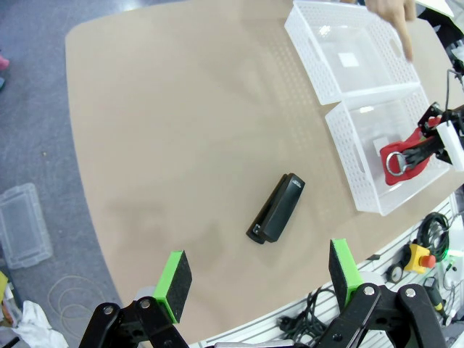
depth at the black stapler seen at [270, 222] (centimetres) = 36.9
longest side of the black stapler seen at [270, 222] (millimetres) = 120
